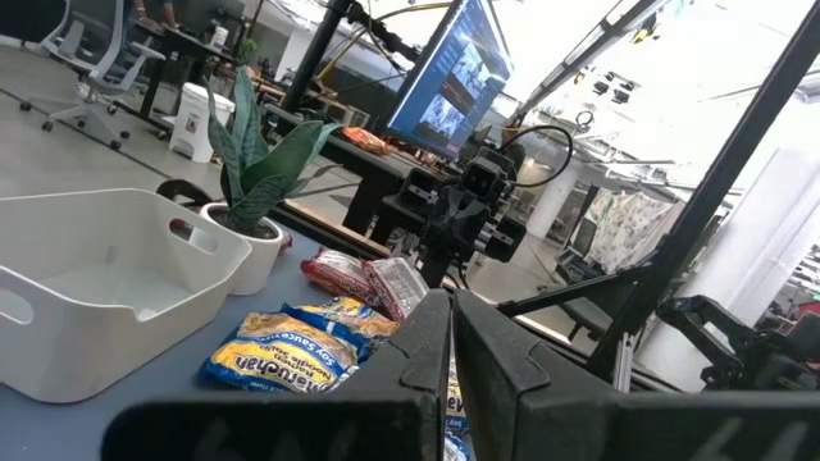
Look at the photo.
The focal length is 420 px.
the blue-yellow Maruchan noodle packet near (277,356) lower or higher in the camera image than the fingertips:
lower
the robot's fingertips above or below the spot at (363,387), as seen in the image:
above
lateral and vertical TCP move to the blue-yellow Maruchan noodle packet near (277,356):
left 5.1 inches, down 6.5 inches
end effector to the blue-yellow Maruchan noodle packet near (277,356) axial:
8.0 inches
